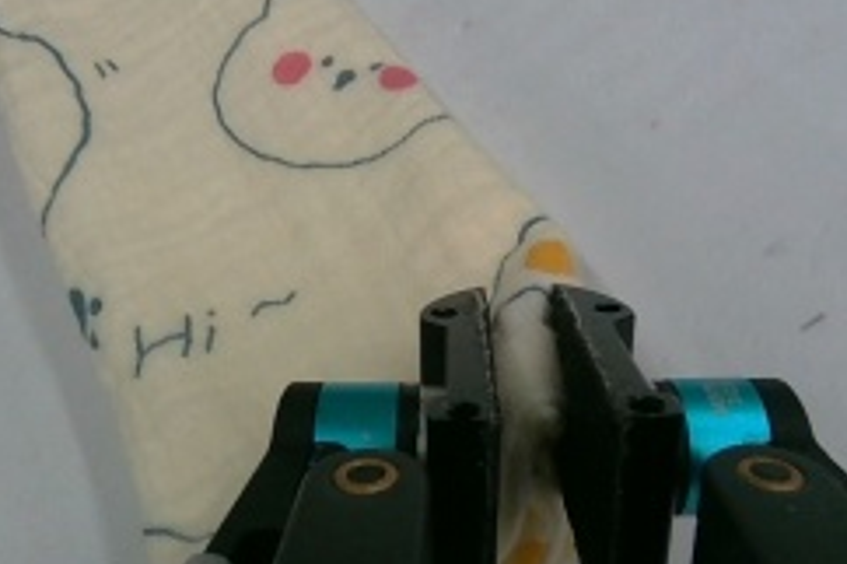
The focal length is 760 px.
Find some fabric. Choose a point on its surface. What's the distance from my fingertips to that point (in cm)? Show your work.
Where the fingertips would meet: pixel (499, 383), depth ≈ 11.2 cm
Fabric: pixel (274, 201), depth ≈ 13.3 cm
Forward = object depth − fingertip depth = 13.3 − 11.2 = 2.1 cm
Right of the fingertips ≈ -3.8 cm
Down from the fingertips ≈ -3.0 cm
Straight-line distance = √(forward² + right² + down²) = √(2.1² + (-3.8)² + (-3.0)²) = 5.3 cm
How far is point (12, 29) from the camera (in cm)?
17.9
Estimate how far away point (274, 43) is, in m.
0.157
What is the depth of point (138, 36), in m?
0.169
